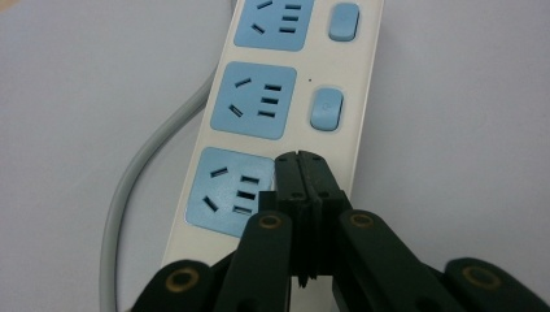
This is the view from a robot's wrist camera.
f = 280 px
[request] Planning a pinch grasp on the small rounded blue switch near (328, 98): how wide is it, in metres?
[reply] 0.011 m
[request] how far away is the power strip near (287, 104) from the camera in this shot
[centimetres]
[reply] 12.1 cm
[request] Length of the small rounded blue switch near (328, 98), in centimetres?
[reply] 1.8 cm
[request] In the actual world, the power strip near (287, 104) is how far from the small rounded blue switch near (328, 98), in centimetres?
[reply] 1.8 cm
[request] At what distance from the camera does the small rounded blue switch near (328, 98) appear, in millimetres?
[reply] 117 mm
